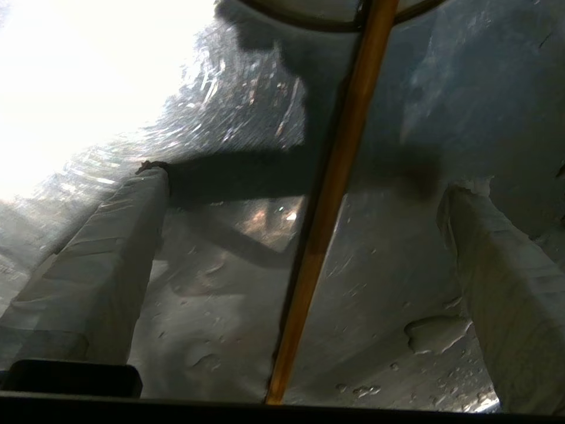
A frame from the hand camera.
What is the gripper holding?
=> The gripper isn't holding anything; its fingers are apart.
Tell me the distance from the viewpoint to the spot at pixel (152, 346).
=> 0.152 m.
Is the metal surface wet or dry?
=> Wet, with drops and small puddles
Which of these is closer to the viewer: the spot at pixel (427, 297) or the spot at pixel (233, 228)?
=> The spot at pixel (233, 228).
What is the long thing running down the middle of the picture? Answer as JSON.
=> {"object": "thin brown stick"}
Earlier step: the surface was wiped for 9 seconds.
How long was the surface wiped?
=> The surface was wiped for 9 seconds.
